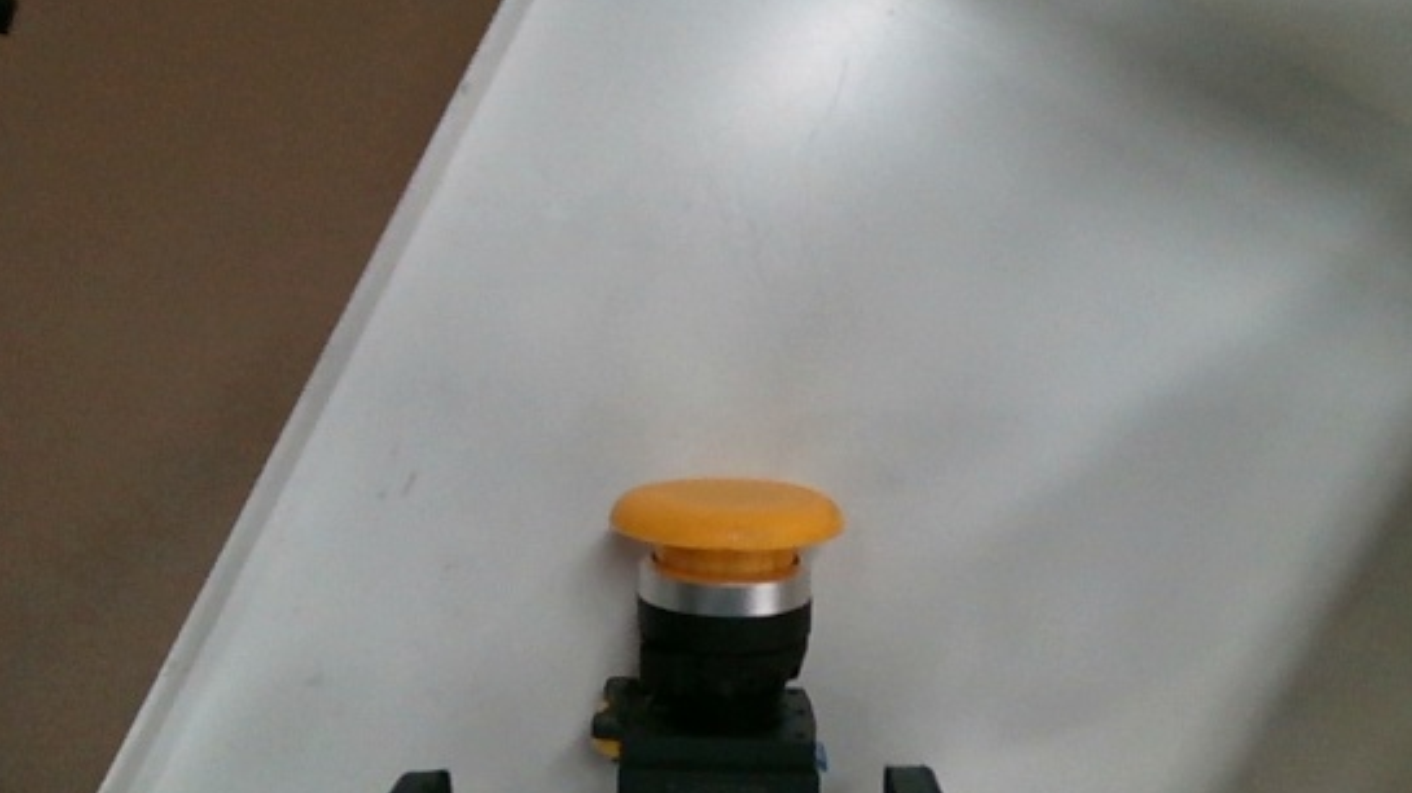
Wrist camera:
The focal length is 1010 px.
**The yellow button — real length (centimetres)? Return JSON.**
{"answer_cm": 4}

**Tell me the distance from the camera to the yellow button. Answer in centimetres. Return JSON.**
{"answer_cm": 16}

